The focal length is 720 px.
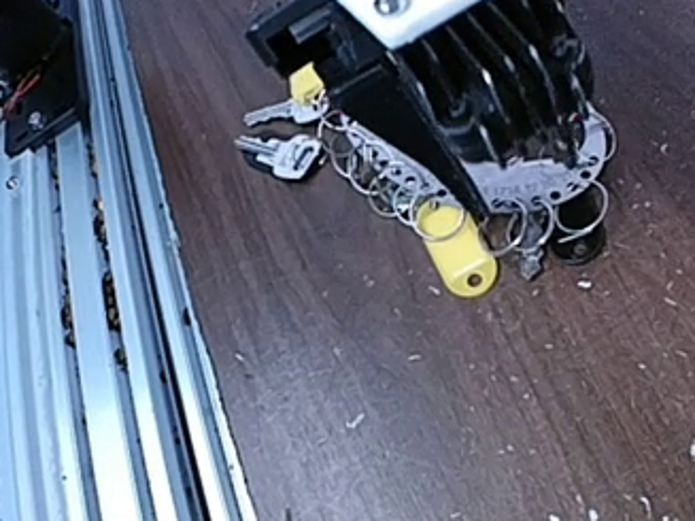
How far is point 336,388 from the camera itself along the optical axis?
286 mm

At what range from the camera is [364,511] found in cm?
25.7

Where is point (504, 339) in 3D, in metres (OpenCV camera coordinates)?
(0.060, 0.030, 0.269)

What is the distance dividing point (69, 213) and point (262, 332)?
0.169 metres

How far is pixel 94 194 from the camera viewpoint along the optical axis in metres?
0.411

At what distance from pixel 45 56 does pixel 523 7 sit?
0.434 meters

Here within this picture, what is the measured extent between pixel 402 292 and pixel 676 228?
113mm

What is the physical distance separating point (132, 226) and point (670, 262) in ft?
0.881

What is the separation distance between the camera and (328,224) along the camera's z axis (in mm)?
328

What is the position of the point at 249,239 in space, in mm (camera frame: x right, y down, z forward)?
(-46, -10, 341)

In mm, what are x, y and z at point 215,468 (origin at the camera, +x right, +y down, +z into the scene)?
(-54, 87, 289)

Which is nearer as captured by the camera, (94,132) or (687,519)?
(687,519)

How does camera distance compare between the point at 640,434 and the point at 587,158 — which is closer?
the point at 640,434

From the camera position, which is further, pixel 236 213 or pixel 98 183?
pixel 98 183

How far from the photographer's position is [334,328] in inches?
11.80

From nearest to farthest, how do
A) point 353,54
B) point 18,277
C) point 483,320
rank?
point 353,54 < point 483,320 < point 18,277

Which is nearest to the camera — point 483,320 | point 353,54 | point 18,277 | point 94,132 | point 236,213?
point 353,54

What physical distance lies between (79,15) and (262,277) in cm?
31.5

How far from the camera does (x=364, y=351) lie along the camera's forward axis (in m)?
0.289

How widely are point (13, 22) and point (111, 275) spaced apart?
0.220 meters

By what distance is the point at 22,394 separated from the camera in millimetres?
348

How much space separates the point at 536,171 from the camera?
10.90 inches

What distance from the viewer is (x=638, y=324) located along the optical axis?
250mm
